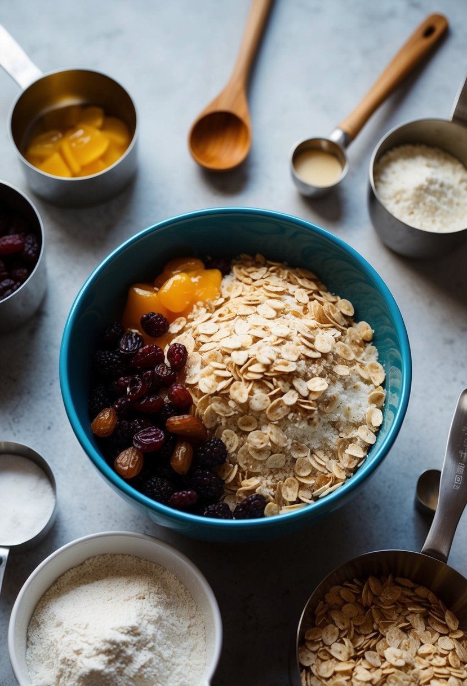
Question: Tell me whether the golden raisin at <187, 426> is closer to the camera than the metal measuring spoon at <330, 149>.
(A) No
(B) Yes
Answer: B

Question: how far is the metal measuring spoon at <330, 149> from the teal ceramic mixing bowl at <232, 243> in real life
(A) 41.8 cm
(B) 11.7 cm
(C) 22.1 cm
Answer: B

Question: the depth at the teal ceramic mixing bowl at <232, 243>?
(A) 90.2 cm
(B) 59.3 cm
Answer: B

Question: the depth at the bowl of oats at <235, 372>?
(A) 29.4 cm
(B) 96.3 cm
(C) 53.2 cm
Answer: C

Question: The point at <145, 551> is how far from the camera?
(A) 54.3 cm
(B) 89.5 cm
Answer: A

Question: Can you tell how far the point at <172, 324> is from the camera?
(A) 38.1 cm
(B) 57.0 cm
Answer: B

